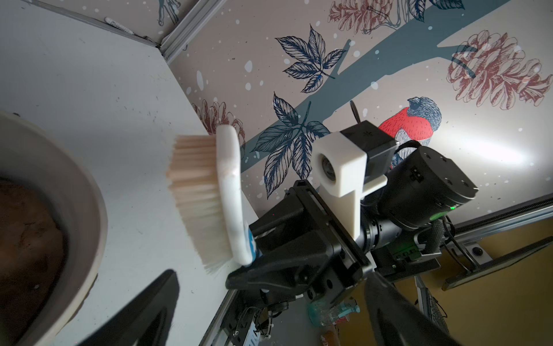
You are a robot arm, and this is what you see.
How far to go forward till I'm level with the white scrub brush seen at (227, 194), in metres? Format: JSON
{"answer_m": 0.006}

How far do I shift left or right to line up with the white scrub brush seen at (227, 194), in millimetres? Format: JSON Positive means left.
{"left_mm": 19}

